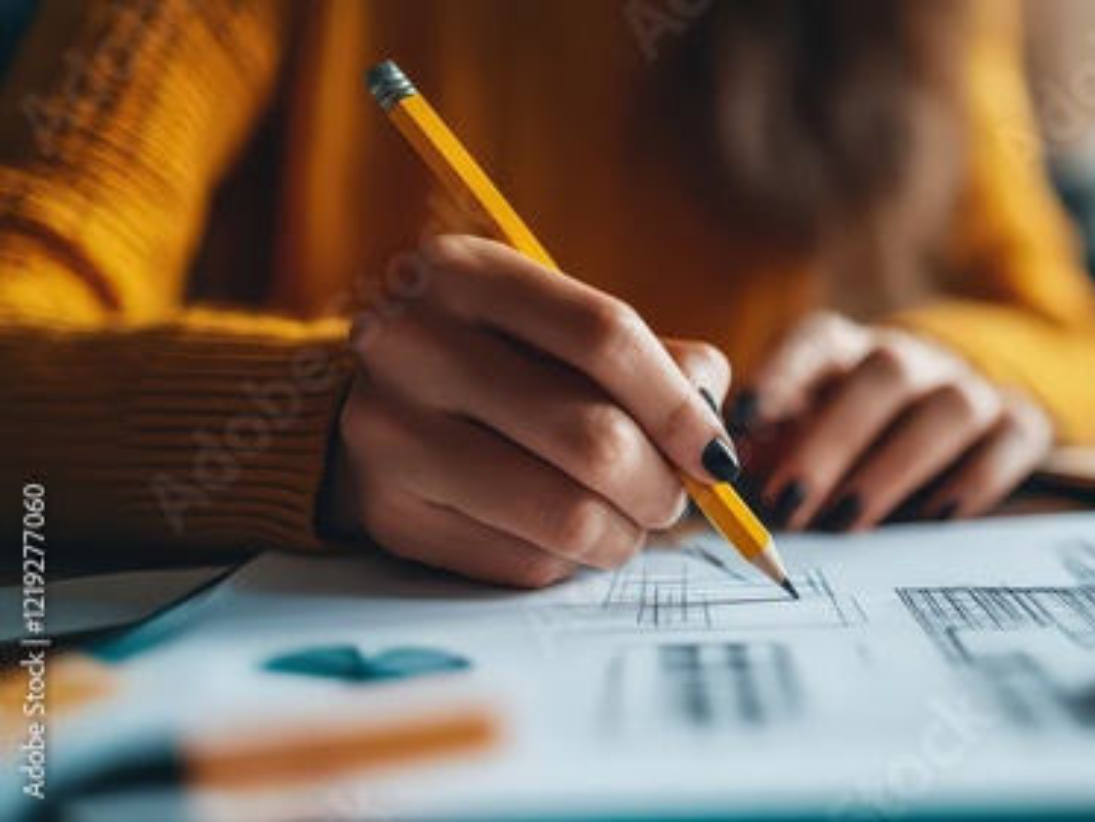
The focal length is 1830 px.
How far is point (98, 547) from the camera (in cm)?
48.6
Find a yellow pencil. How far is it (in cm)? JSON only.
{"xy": [526, 245], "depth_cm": 43.9}
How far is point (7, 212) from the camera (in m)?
0.597
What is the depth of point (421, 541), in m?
0.446
